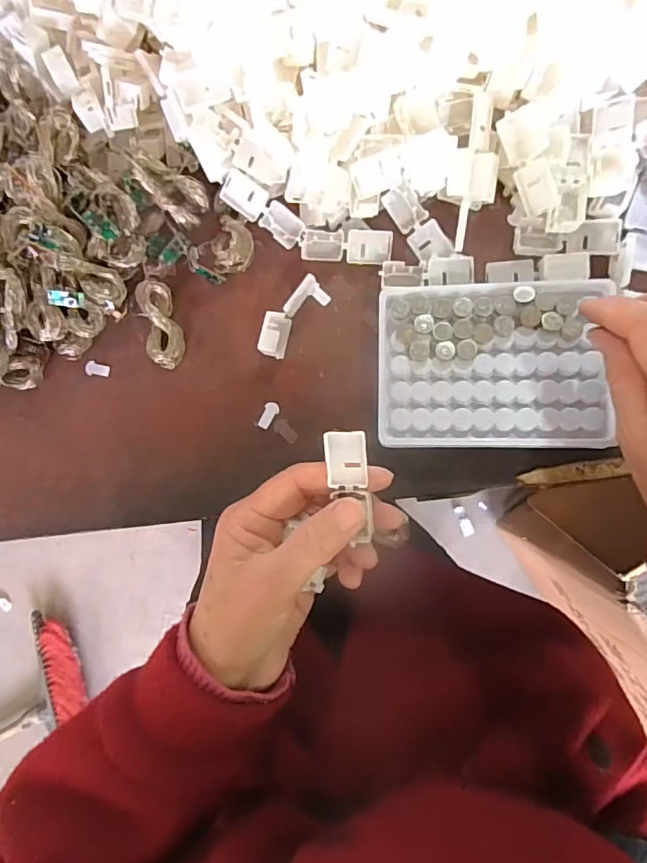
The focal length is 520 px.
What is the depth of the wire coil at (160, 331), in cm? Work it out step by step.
Edge pixels: (151, 278), (170, 370)
True size ~ 6.2 cm
Size in the image = sqrt((170 - 151)**2 + (370 - 278)**2) = 94 px
Distance from the camera = focal length * true size / size in the image = 520 * 6.2 / 94 = 34.3 cm
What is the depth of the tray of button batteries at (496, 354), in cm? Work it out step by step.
Edge pixels: (377, 365), (603, 365)
True size ~ 13.0 cm
Size in the image = 603 - 377 = 226 px
Distance from the camera = focal length * true size / size in the image = 520 * 13.0 / 226 = 29.9 cm
